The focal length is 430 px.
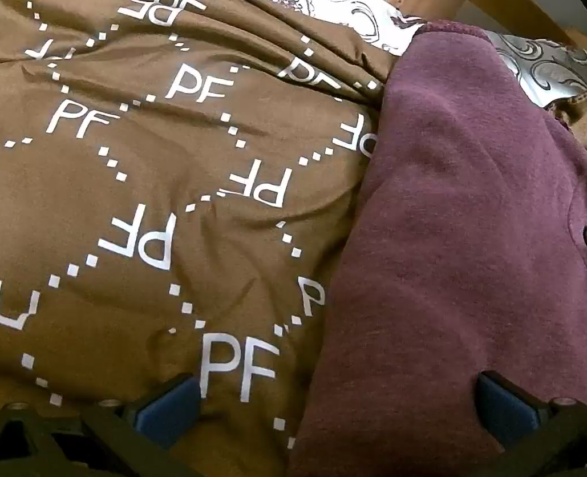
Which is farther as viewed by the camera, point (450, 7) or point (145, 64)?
point (450, 7)

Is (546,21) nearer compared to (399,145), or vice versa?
(399,145)

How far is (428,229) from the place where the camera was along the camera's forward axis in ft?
0.58

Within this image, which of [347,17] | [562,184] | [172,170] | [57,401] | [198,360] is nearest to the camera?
[57,401]

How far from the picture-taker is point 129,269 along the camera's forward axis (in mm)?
160

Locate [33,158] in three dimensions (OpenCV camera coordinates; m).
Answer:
(-0.116, -0.038, 0.160)

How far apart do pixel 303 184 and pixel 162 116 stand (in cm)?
8.3

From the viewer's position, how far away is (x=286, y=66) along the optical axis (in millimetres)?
229

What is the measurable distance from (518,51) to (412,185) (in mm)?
312

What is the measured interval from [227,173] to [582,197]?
0.23 metres

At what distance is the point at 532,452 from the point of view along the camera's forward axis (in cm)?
6.5

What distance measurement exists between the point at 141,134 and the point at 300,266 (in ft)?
0.34

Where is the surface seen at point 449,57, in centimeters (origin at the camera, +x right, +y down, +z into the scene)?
(9.4, -11.5, 23.4)

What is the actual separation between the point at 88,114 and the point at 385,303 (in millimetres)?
164

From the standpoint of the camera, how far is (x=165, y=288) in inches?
6.46

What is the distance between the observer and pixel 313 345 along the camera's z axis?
0.18 metres

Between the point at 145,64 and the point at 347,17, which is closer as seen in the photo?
the point at 145,64

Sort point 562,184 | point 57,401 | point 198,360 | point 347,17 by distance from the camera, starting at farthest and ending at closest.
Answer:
point 347,17
point 562,184
point 198,360
point 57,401

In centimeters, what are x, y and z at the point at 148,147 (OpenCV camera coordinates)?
(-7.0, -4.4, 19.2)

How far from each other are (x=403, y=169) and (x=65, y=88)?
6.99 inches

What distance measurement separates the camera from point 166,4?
8.19 inches

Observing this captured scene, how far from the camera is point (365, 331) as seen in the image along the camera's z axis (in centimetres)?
15.5

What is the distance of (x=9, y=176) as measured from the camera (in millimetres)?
151
